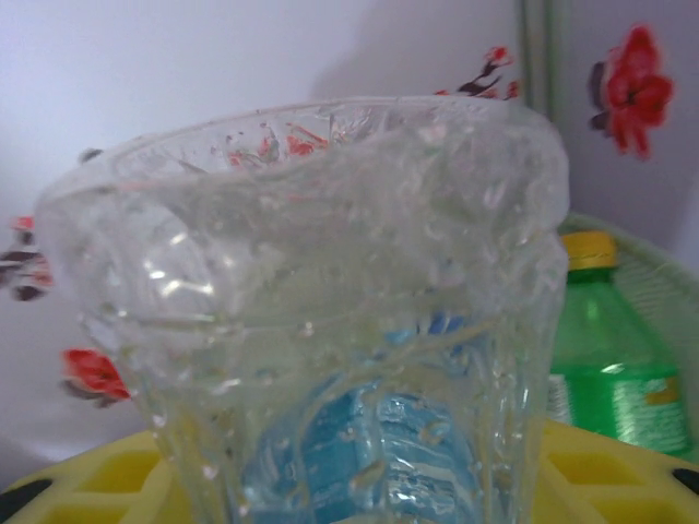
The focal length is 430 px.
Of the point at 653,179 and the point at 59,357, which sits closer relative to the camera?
the point at 653,179

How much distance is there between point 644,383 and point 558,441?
12.5 centimetres

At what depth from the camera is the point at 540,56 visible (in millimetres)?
418

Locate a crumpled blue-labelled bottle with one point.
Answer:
(360, 360)

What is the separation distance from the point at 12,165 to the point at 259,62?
0.22 metres

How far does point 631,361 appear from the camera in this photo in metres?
0.17

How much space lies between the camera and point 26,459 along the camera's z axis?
0.56m

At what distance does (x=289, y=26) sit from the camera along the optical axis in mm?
353

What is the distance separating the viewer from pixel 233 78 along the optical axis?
363mm

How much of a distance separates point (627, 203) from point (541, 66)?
16.7 centimetres

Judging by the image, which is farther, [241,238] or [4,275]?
[4,275]

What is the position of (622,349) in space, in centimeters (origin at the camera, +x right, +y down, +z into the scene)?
(11.4, 3.7, 17.8)

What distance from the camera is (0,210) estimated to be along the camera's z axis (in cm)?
37.0

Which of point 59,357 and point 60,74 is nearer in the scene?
point 60,74

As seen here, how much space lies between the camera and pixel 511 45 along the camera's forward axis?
0.42m

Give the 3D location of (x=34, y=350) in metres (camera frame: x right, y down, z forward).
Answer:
(-0.354, 0.098, 0.468)

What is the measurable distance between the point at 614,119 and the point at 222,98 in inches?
14.23

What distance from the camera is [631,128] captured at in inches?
15.06

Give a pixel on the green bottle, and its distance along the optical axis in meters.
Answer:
[612,371], 0.172 meters
